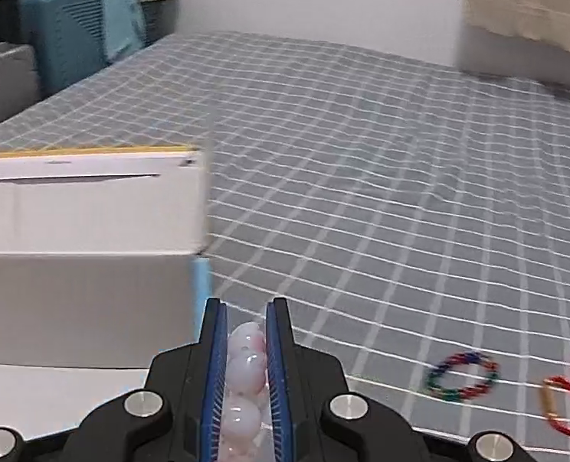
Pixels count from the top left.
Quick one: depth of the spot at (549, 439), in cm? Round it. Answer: 32 cm
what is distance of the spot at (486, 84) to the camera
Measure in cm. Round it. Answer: 104 cm
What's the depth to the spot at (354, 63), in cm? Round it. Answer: 112 cm
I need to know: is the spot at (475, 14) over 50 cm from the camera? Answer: yep
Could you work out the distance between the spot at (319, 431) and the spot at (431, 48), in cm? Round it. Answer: 122 cm
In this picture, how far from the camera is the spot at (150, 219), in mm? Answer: 530 mm
